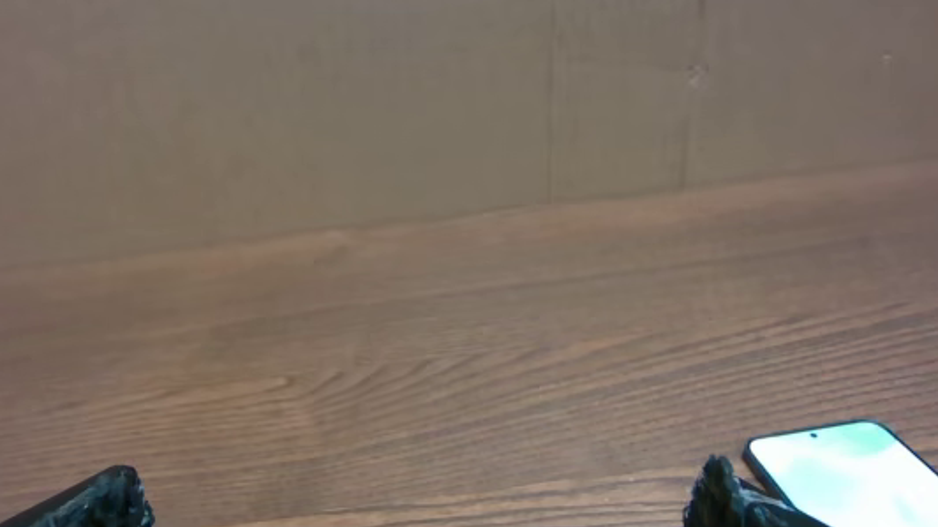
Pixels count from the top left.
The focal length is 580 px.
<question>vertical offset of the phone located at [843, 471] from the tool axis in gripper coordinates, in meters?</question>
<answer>Down 0.126 m.</answer>
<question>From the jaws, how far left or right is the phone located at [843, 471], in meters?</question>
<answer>Right 0.203 m.</answer>
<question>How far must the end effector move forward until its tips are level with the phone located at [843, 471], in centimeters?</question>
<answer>About 14.1 cm.</answer>
